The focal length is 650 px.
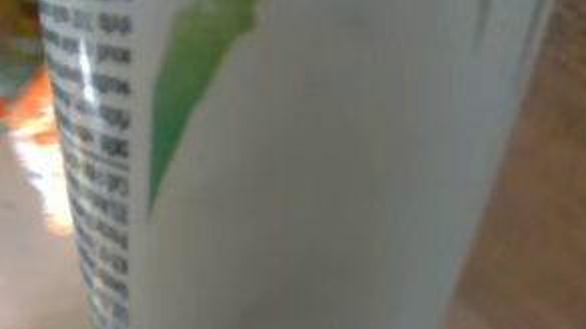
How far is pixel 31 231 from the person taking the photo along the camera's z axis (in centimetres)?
31.4

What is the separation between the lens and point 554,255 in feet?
0.428

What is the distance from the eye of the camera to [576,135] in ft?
0.401

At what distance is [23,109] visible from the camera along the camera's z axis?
22.0cm

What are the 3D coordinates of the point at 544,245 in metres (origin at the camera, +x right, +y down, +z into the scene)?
(0.049, 0.016, 0.131)

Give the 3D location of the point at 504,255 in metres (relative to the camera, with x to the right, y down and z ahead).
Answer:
(0.043, 0.019, 0.138)

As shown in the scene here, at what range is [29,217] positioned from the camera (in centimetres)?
31.2

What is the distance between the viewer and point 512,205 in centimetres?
13.4

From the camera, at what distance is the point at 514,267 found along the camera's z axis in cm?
13.7

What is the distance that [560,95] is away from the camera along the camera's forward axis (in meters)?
0.123

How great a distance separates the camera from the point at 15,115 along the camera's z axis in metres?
0.226
